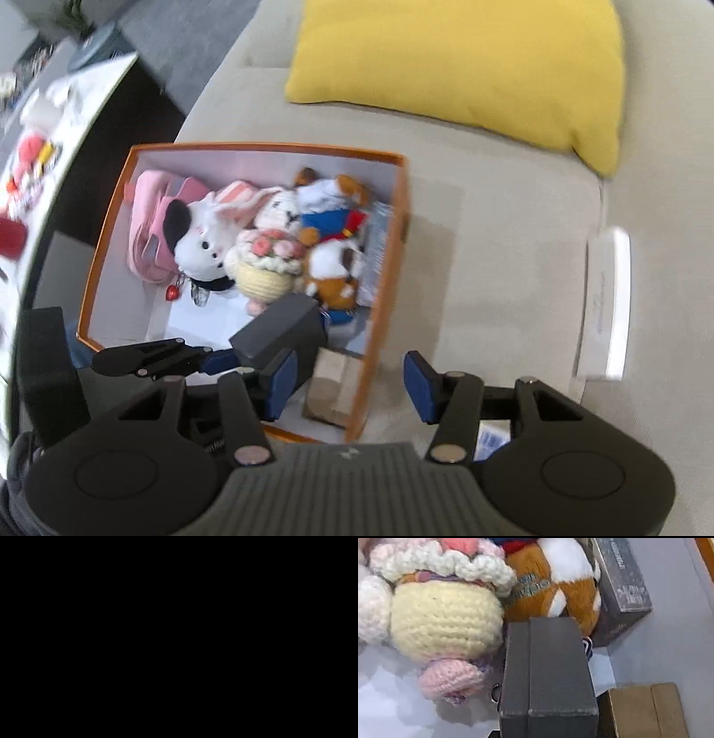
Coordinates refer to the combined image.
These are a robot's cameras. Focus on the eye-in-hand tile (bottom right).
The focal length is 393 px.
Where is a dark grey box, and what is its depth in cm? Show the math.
Position in the image: (549, 696)
Edge pixels: (499, 728), (597, 726)
Size in the image = √((597 - 499)² + (728 - 726)²) = 98 px
True size ≈ 2.9 cm
Distance from the camera = focal length · true size / size in the image = 393 · 2.9 / 98 = 11.6 cm
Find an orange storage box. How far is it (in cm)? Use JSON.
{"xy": [688, 594], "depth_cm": 19.4}
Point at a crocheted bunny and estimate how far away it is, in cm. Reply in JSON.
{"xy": [437, 590], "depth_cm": 16.6}
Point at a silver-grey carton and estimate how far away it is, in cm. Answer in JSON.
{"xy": [617, 564], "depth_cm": 22.2}
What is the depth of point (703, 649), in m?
0.187
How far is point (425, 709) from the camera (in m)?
0.209
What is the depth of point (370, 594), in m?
0.165
